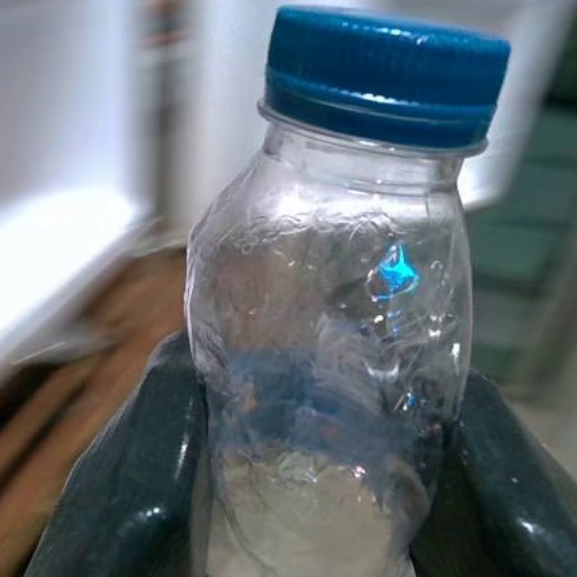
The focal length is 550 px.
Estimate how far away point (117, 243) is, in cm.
46.9
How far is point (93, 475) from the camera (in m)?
0.061
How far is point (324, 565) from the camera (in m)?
0.079
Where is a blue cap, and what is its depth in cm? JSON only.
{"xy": [368, 75], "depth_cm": 6.0}
